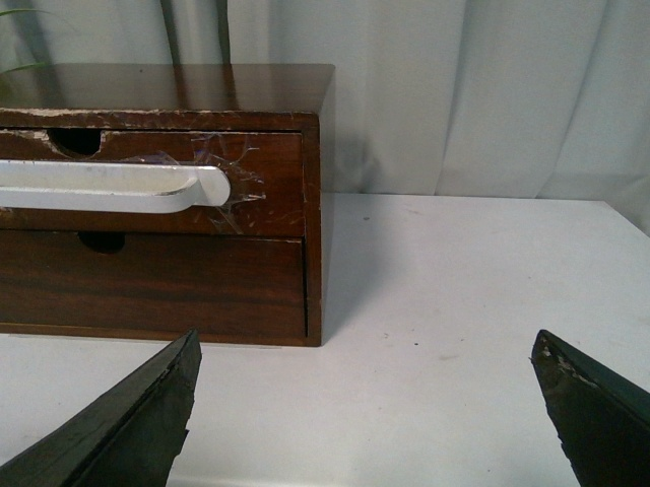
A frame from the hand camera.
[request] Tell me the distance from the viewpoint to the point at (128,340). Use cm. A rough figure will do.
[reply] Somewhere near 38 centimetres.
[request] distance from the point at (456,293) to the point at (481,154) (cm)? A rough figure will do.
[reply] Roughly 27 centimetres in a straight line.
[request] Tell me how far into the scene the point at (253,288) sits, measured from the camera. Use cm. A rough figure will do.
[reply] The depth is 33 centimetres.
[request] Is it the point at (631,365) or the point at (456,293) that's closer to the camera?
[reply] The point at (631,365) is closest.
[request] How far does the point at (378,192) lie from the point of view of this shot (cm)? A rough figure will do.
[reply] Somewhere near 66 centimetres.
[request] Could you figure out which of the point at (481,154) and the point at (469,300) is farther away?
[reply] The point at (481,154) is farther.
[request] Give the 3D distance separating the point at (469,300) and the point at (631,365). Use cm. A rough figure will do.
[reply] Roughly 15 centimetres in a straight line.
